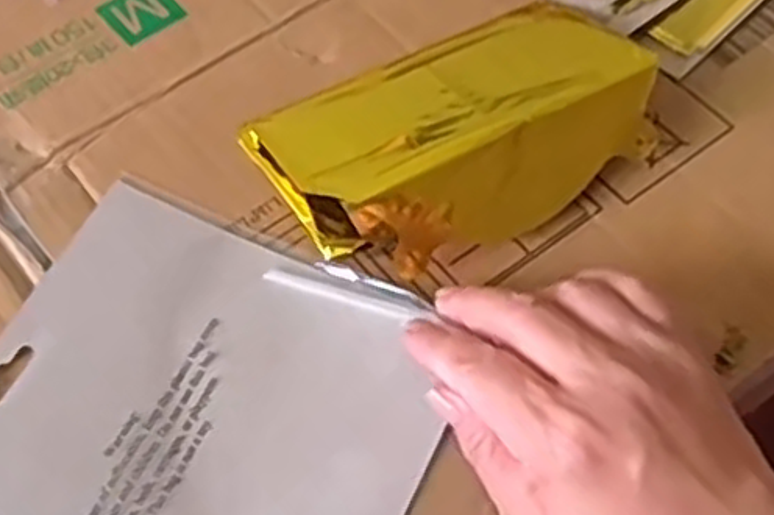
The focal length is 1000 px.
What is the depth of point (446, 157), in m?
0.38
